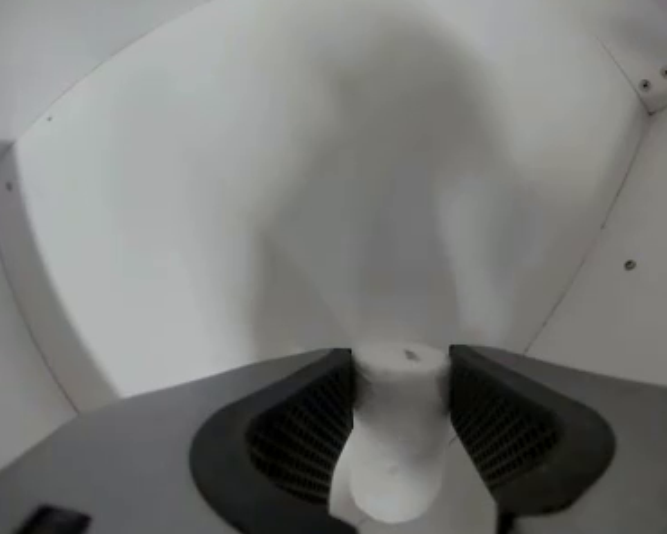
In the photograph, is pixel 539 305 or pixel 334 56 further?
pixel 539 305

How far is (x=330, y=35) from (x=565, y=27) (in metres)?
0.209

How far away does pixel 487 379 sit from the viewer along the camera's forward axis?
0.069 m

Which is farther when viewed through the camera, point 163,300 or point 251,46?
point 163,300

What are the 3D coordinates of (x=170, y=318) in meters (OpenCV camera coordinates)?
(-0.089, 0.030, 0.147)

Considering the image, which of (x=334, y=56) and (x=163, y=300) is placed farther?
(x=163, y=300)

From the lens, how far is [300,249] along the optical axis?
14.4cm

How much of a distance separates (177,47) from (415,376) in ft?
0.631

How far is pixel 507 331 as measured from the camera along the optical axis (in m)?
0.171

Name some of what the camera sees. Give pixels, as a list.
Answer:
- side wall carrying screws [646,83]

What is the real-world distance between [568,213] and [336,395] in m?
0.204

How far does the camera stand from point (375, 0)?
0.375ft

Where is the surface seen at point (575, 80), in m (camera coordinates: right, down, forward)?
(0.194, -0.148, 0.131)

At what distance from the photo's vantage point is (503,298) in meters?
0.165

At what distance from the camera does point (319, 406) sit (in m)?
0.081

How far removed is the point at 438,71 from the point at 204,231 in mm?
161

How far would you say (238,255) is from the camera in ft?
0.465

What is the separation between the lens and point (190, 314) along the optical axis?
14.7cm
